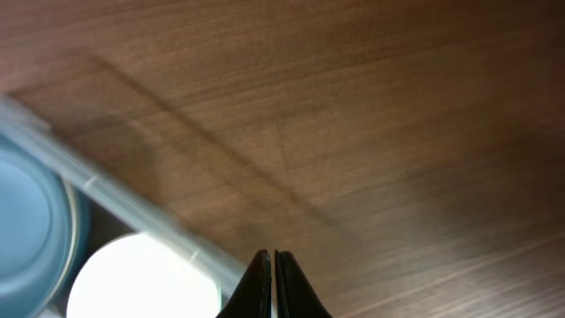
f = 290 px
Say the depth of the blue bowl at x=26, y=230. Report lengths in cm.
28.4

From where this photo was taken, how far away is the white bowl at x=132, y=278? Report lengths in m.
0.225

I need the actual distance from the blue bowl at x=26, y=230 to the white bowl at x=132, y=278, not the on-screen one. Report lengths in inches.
6.0

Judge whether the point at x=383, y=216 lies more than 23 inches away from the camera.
no

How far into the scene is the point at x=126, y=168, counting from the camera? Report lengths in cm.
31.1

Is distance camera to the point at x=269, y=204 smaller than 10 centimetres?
no

